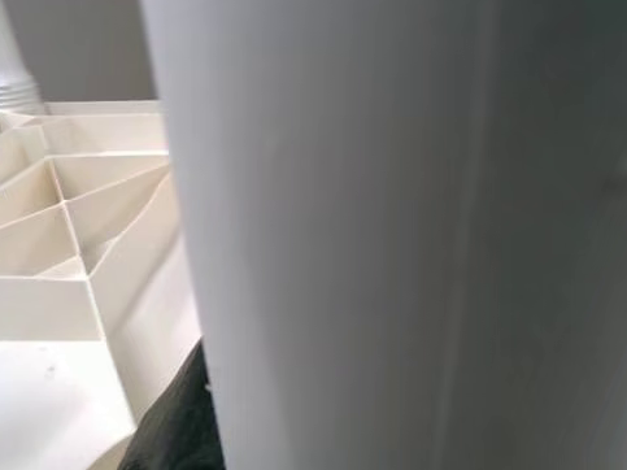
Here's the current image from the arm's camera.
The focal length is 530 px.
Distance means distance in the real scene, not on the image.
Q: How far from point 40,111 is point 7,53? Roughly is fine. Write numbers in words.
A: six centimetres
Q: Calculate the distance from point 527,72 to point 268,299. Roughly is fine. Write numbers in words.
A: three centimetres
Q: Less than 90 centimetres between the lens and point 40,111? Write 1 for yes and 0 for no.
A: 1
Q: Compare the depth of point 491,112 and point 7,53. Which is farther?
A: point 7,53
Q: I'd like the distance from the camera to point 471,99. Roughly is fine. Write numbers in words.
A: four centimetres
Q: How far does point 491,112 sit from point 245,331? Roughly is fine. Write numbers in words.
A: three centimetres
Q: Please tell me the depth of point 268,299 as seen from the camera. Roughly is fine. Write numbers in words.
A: five centimetres
